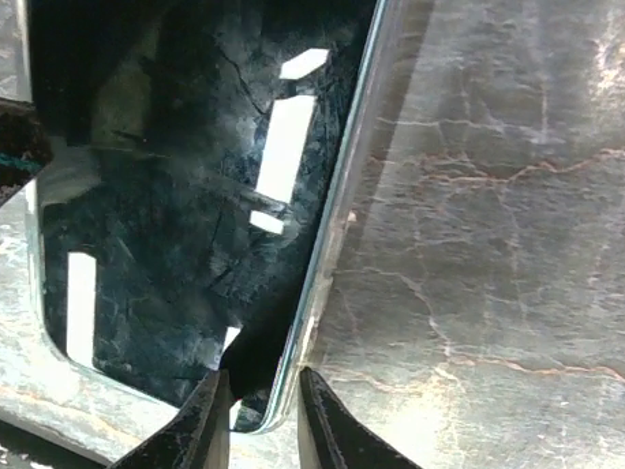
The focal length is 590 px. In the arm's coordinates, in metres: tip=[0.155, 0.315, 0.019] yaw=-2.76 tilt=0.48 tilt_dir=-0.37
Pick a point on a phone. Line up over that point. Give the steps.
Phone: at (199, 87)
Going straight down, the gripper lands at: (263, 383)
Gap right in the image ≈ -0.013 m
Gap up in the image ≈ 0.070 m
Image right, in the arm's axes = (cos(yaw), sin(yaw)) = (cos(-2.76), sin(-2.76)) = (-0.928, -0.372)
Image up, in the arm's axes = (-sin(yaw), cos(yaw)) = (0.372, -0.928)
Move = gap right × image right + gap up × image up = -0.013 × (-0.928, -0.372) + 0.070 × (0.372, -0.928) = (0.038, -0.060) m
Target = tip + move = (0.155, 0.315) + (0.038, -0.060) = (0.193, 0.255) m
Distance to move = √(0.038² + (-0.060)²) = 0.071 m
Already lined up (within 0.02 m)? 0.071 ≥ 0.02, so no
